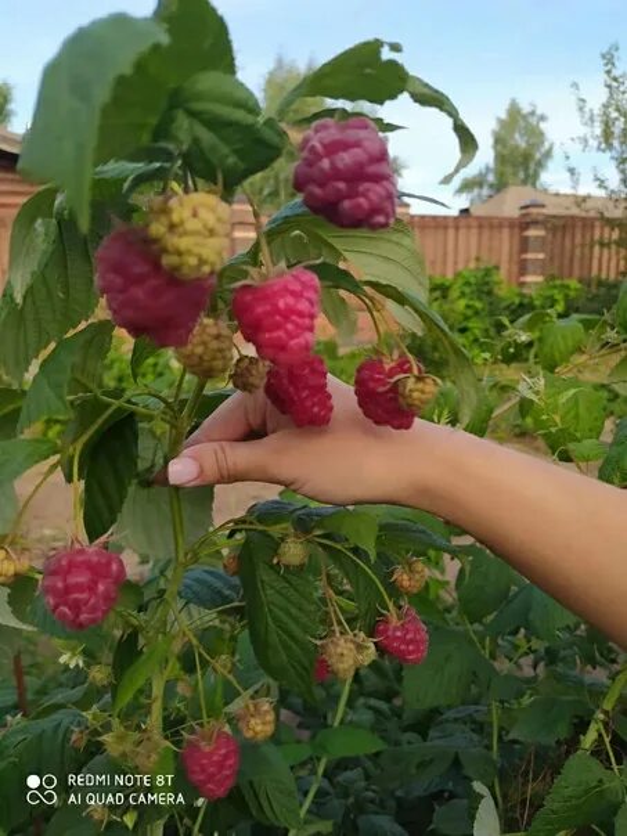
Longest visible extent of the ripe pink raspberry at <147, 289>?
3.1 centimetres
How wide does the hand have to open to take the unripe yellow raspberry at <190, 233>?
1.9 centimetres
distance the ripe pink raspberry at <147, 289> and the unripe yellow raspberry at <190, 233>
2.0 centimetres
